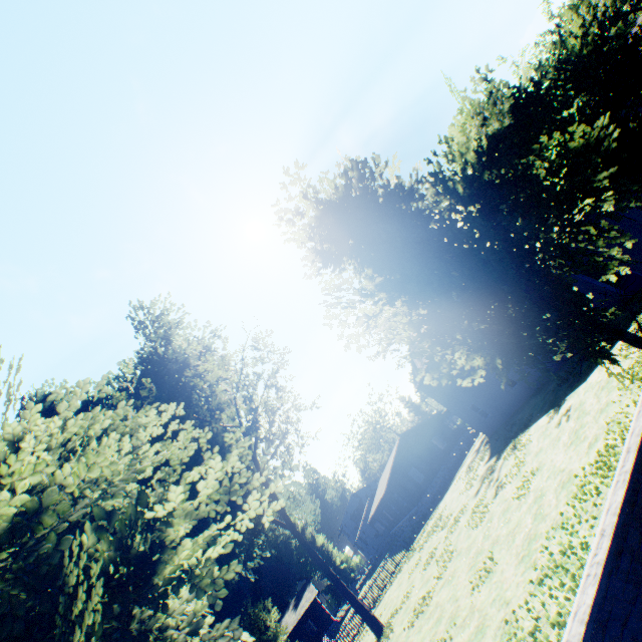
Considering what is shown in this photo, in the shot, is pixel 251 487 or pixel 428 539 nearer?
pixel 251 487

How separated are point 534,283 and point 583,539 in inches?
222

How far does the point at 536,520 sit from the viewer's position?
29.5 ft

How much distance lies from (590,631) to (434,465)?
122 feet

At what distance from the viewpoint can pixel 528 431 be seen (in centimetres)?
1608

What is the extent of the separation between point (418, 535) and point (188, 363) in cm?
2617

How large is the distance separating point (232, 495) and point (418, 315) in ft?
14.0

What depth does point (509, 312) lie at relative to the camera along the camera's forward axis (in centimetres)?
500

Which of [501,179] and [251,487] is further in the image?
[501,179]

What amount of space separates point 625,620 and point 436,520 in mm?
24210

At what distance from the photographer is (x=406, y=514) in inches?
1527

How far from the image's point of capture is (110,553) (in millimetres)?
2189

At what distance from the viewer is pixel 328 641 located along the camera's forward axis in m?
34.8

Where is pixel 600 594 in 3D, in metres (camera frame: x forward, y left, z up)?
(4.01, -3.49, -3.42)

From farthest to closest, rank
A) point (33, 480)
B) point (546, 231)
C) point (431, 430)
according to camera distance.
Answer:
point (431, 430)
point (546, 231)
point (33, 480)

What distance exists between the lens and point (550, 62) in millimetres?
8539

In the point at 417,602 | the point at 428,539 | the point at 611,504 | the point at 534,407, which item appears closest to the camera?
the point at 611,504

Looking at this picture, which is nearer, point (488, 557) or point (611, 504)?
point (611, 504)

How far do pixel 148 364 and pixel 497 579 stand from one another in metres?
32.1

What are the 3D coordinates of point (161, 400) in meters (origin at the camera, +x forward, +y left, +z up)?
(25.88, 12.90, -6.43)

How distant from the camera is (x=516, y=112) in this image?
28.7ft

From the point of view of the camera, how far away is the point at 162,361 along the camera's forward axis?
104ft

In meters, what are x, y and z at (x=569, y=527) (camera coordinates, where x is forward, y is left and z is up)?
(7.23, -5.59, -4.64)
